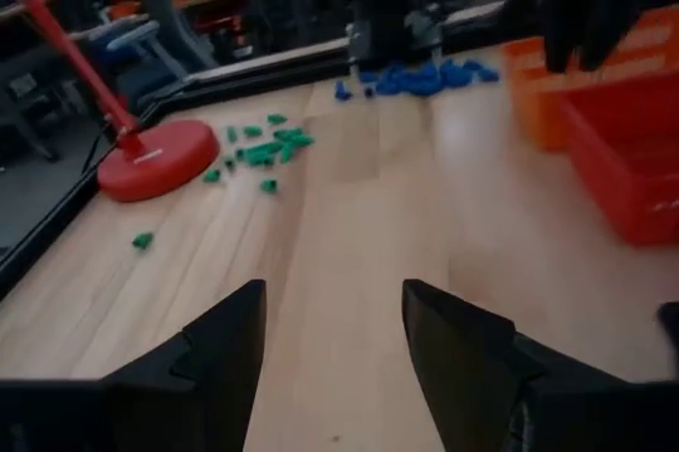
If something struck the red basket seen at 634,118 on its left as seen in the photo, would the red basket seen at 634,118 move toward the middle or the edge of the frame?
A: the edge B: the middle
A: the edge
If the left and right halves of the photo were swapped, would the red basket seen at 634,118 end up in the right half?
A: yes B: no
B: no
